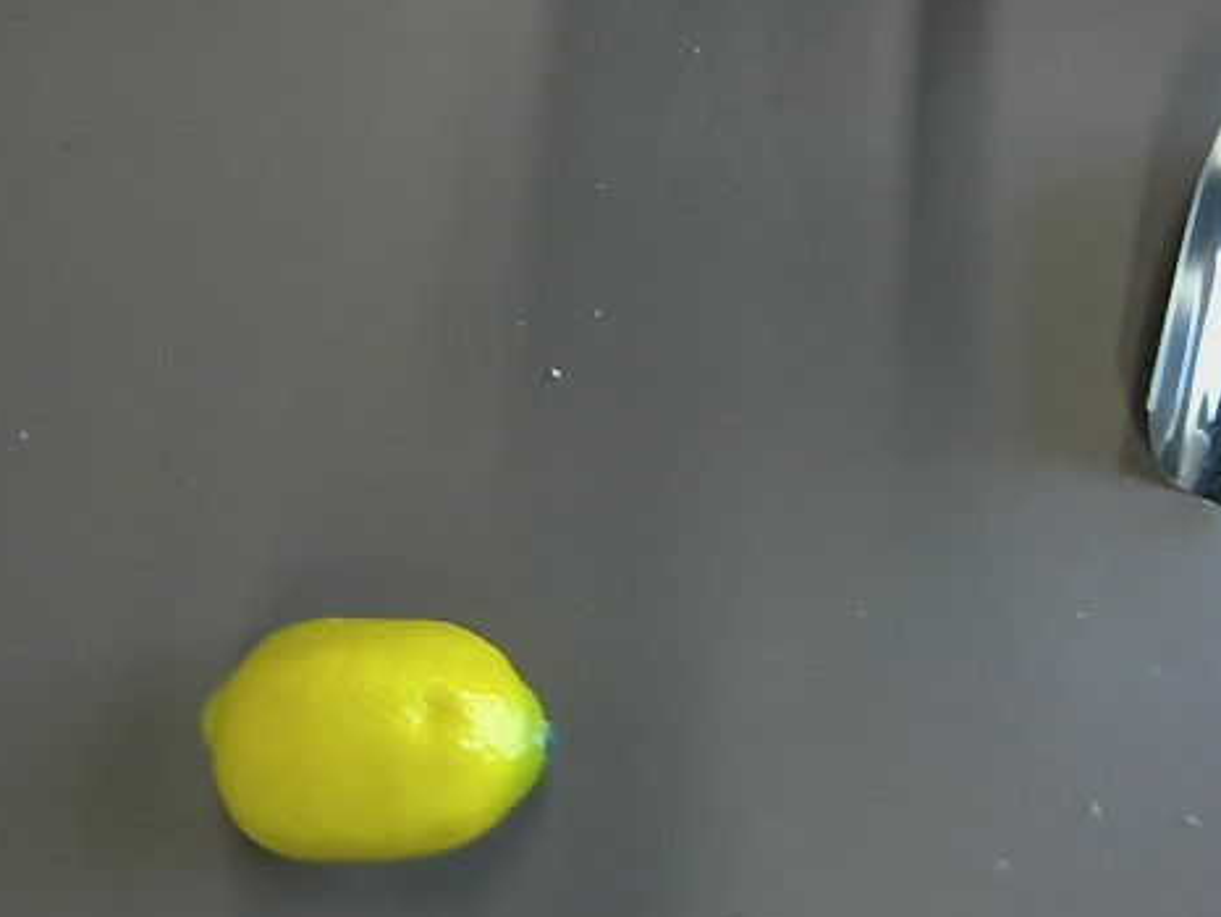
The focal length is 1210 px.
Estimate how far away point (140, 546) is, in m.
0.374
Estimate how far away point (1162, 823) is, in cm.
36.0
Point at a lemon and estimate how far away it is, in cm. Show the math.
Pixel: (370, 737)
Edge pixels: (205, 740), (546, 740)
Size in pixels = 546 - 205 = 341 px
Actual size ≈ 8.9 cm
Depth = focal length * actual size / size in pixels = 1210 * 8.9 / 341 = 31.6 cm
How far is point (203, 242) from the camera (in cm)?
39.6
